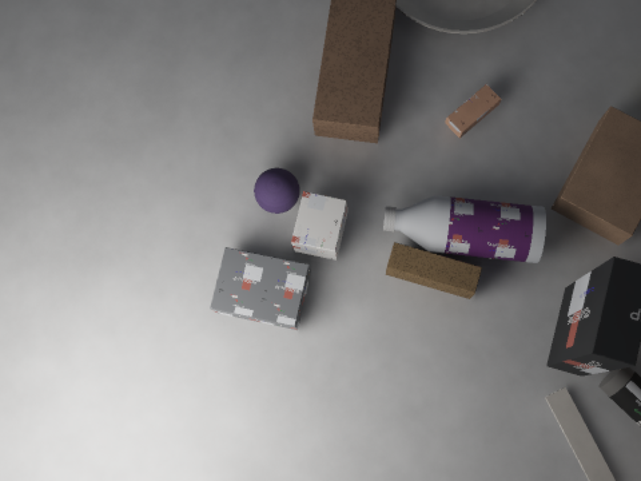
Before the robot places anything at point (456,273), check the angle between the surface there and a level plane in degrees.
0°
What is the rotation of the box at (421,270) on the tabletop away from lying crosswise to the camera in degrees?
17°
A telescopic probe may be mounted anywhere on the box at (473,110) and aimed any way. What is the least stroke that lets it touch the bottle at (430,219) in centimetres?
9.0 cm
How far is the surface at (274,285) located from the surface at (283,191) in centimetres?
11.3 cm
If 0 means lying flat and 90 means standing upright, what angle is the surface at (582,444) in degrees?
0°
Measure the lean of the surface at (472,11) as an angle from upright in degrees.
90°
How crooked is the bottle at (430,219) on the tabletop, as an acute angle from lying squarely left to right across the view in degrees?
7°
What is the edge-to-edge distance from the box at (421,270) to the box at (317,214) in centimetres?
6.3 cm
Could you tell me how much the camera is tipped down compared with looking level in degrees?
78°
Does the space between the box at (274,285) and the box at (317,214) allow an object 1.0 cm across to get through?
Yes
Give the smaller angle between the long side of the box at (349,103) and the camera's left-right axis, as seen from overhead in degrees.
82°
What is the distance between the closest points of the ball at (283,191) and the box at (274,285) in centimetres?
5.6 cm
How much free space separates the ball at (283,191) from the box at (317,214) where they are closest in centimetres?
0.8 cm
